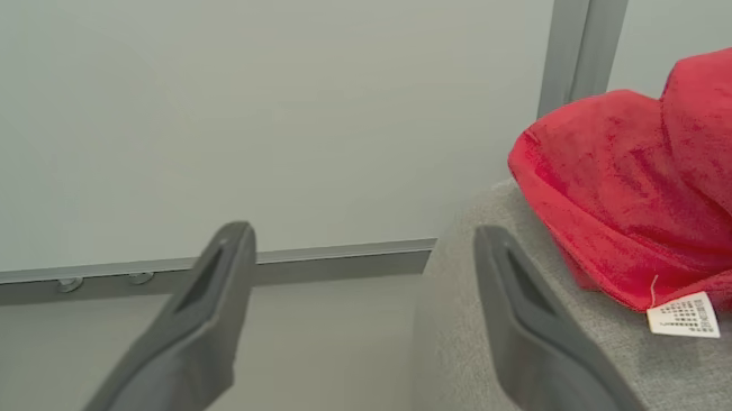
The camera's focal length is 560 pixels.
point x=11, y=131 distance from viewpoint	62.0 centimeters
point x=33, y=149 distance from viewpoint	63.5 centimeters
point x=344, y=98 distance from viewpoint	64.0 centimeters
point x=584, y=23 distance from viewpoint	62.2 centimeters
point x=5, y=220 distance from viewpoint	68.7 centimeters
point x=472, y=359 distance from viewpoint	32.3 centimeters
